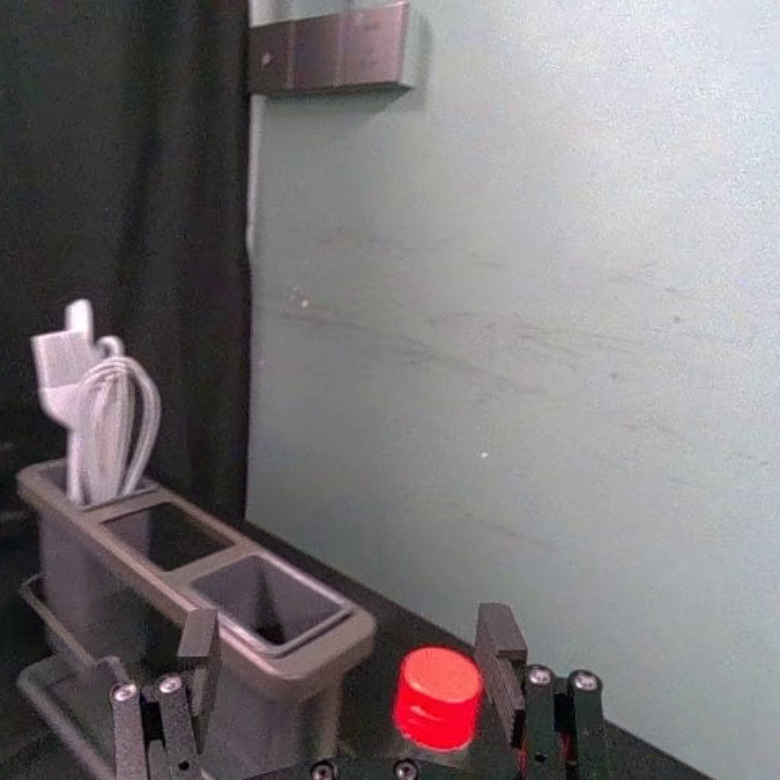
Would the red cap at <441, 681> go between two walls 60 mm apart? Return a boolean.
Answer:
True
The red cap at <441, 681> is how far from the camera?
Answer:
Around 232 mm
